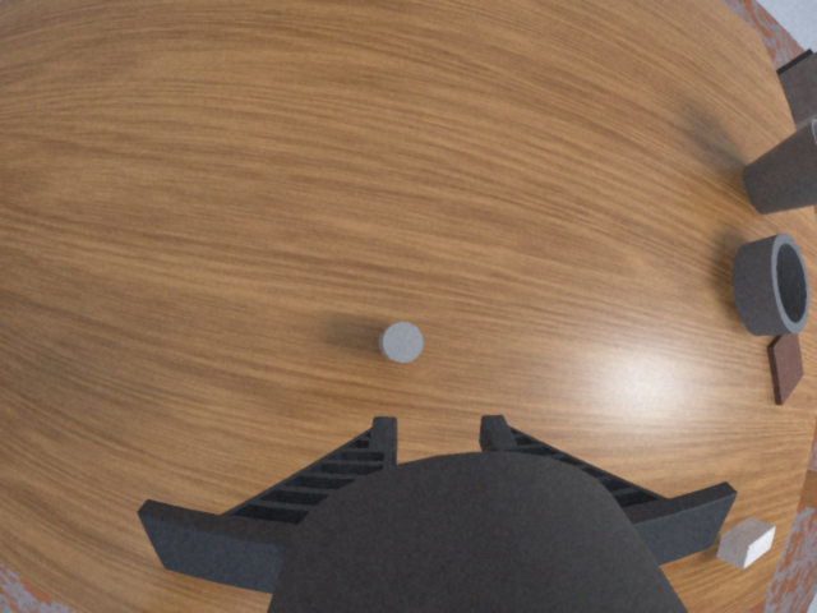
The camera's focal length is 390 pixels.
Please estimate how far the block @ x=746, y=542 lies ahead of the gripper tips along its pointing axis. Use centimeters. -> about 5.6 cm
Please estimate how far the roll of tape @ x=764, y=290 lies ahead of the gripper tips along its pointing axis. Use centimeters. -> about 12.7 cm
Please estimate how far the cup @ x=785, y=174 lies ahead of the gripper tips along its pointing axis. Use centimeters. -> about 14.7 cm
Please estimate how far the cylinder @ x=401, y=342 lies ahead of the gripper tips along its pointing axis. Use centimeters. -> about 7.8 cm
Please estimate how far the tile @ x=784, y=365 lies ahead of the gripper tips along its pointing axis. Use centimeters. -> about 14.1 cm
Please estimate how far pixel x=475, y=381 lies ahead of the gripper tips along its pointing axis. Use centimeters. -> about 10.6 cm
